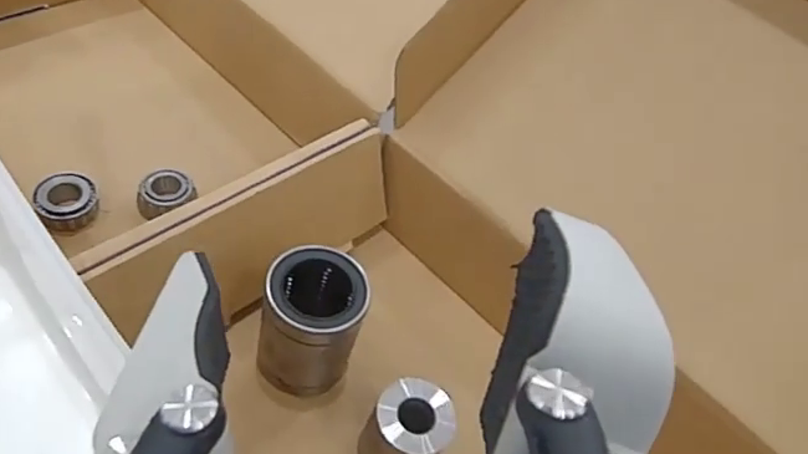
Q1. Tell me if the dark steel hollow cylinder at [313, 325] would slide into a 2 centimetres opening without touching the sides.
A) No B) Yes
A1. A

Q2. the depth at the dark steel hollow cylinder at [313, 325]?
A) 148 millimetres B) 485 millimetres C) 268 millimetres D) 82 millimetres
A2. C

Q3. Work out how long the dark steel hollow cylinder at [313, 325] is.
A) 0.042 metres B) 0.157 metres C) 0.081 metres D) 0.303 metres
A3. C

